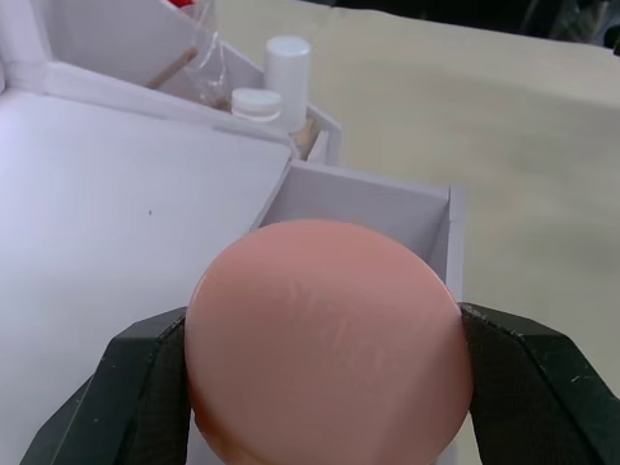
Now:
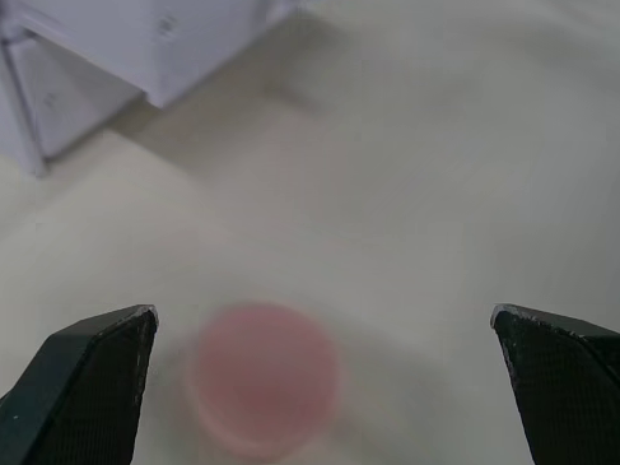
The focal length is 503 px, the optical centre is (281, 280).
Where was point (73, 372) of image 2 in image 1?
on the gripper
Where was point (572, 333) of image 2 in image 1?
on the gripper
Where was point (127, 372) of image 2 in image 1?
on the gripper
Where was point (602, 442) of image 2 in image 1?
on the gripper
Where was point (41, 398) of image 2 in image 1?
on the gripper
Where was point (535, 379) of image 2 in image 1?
on the gripper
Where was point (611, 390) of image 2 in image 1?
on the gripper
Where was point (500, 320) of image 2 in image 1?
on the gripper
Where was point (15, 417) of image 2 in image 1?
on the gripper
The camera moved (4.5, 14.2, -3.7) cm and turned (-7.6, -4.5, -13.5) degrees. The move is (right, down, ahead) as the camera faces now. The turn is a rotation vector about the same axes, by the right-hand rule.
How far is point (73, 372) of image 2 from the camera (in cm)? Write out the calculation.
In image 1: it moves with the camera, so can't triangulate
Estimated depth: about 6.6 cm
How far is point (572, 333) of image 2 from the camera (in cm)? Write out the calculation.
In image 1: it moves with the camera, so can't triangulate
Estimated depth: about 7.8 cm
